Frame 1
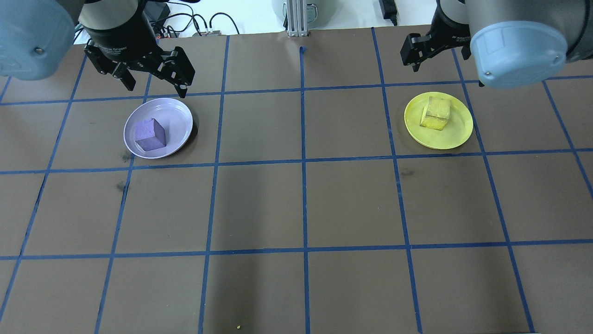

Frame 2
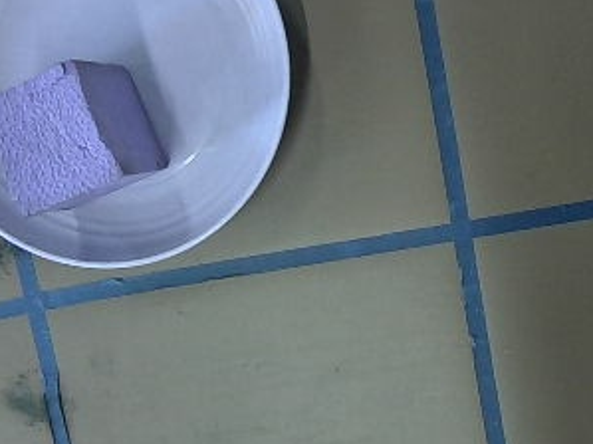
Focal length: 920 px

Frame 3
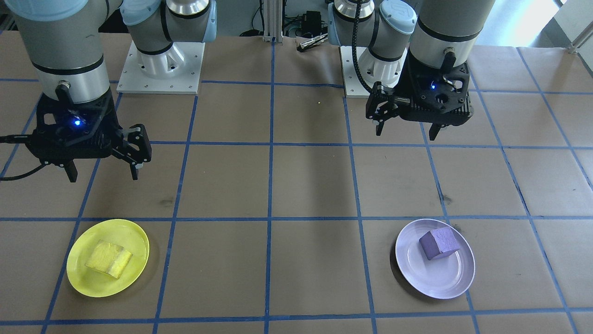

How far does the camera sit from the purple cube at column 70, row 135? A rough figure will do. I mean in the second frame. It's about 42 centimeters away.
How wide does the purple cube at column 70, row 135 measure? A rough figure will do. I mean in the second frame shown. Just about 8 centimeters.
